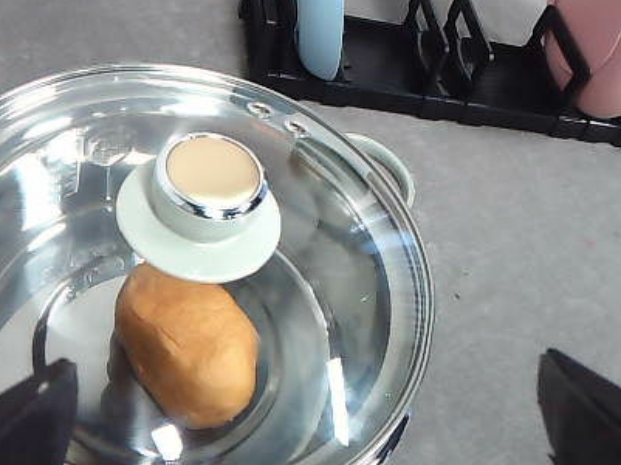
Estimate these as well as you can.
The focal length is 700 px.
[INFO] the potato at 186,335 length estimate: 89 mm
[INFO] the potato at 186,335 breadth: 63 mm
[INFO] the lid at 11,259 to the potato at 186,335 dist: 107 mm
